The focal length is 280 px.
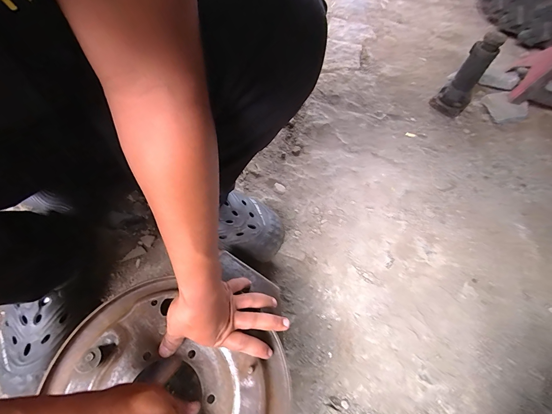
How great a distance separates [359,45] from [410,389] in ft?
3.042

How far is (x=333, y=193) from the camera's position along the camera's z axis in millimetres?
635

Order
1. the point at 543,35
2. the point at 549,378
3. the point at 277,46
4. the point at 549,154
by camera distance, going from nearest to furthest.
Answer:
1. the point at 277,46
2. the point at 549,378
3. the point at 549,154
4. the point at 543,35

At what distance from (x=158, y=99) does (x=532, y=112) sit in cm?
91.6

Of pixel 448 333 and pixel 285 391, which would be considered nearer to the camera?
pixel 285 391

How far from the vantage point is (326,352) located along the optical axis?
18.44 inches

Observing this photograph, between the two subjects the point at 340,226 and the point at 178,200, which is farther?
the point at 340,226

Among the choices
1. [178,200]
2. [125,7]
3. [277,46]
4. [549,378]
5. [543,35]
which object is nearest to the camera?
[125,7]

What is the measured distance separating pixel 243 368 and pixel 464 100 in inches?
31.71

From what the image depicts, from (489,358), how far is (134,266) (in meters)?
0.631

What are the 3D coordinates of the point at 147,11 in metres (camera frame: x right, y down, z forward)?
(-0.074, -0.113, 0.163)

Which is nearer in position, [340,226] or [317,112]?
[340,226]

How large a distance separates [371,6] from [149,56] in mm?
1082

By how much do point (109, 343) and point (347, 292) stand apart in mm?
387

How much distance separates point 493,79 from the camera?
30.43 inches

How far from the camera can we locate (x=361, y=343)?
479mm

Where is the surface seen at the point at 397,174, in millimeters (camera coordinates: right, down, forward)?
(286, -76, 664)

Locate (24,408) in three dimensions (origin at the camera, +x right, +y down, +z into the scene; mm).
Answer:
(-208, 167, 232)

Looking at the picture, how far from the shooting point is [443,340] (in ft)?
1.568

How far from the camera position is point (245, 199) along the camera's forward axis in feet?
1.760

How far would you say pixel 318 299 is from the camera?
20.34 inches

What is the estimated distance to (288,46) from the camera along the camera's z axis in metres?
0.259

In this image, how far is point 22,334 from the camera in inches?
15.63
